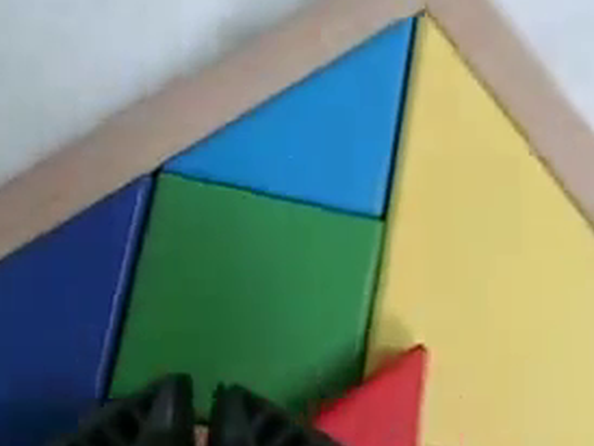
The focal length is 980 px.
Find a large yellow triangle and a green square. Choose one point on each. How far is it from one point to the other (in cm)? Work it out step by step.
Large yellow triangle: at (543, 325), depth ≈ 15.7 cm
Green square: at (250, 293), depth ≈ 15.5 cm
Difference in the image plane ≈ 4.7 cm
Depth difference = 15.7 - 15.5 = 0.2 cm
Distance = sqrt(difference in the image plane^2 + depth difference^2) = sqrt(4.7^2 + 0.2^2) = 4.7 cm
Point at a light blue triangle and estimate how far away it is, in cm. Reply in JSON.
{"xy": [315, 130], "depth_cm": 16.1}
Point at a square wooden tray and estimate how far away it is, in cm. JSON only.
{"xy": [22, 206], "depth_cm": 15.9}
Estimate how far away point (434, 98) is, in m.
0.164
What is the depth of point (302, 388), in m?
0.152
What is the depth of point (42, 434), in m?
0.150
